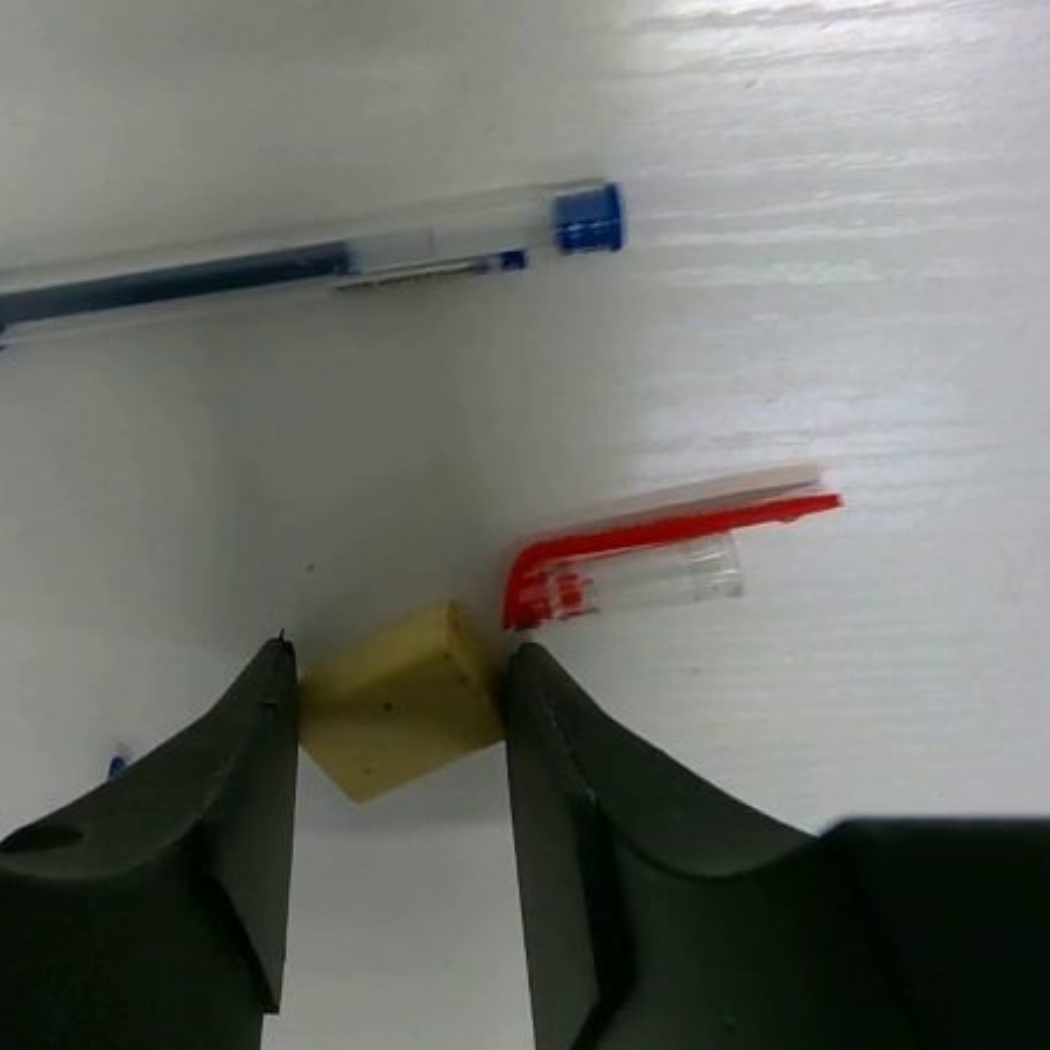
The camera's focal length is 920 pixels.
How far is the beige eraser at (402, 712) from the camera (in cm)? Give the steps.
True size ≈ 2.4 cm
Edges: (368, 639), (431, 771)
Apparent size = √((431 − 368)² + (771 − 639)²) = 146 px
Depth = focal length × true size / apparent size = 920 × 2.4 / 146 = 15.1 cm
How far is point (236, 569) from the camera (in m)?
0.145
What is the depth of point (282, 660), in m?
0.135
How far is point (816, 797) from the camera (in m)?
0.161
